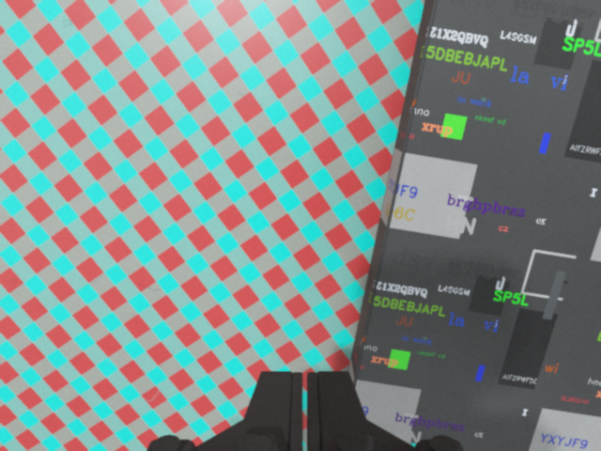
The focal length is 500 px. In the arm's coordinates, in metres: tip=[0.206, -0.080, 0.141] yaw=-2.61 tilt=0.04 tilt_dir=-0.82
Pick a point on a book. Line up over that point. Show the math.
Book: pixel (491, 235)
Going straight down, the gripper lands at: (306, 263)
Offset right in the image ≈ 0.068 m
Offset up in the image ≈ 0.018 m
Image right, in the arm's axes = (cos(yaw), sin(yaw)) = (cos(-2.61), sin(-2.61)) = (-0.862, -0.507)
Image up, in the arm's axes = (-sin(yaw), cos(yaw)) = (0.507, -0.862)
Move = offset right * image right + offset up * image up = 0.068 * (-0.862, -0.507) + 0.018 * (0.507, -0.862) = (-0.049, -0.050) m
New position = tip + move = (0.206, -0.080) + (-0.049, -0.050) = (0.157, -0.130) m
Length of the move = sqrt((-0.049)^2 + (-0.050)^2) = 0.070 m
Lined up to begin with (within 0.02 m)? 0.070 >= 0.02, so no
